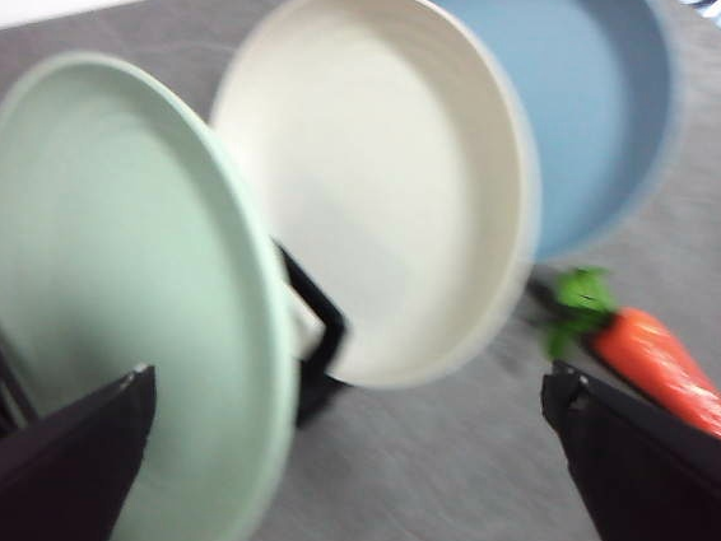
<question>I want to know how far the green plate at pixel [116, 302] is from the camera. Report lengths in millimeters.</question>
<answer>250</answer>
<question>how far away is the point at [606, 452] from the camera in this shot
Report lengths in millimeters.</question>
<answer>111</answer>
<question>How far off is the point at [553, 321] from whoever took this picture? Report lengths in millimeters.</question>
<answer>422</answer>
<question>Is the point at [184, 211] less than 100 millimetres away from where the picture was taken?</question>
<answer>Nope</answer>
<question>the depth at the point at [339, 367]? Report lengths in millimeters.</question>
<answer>327</answer>
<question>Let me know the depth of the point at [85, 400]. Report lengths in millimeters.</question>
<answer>112</answer>
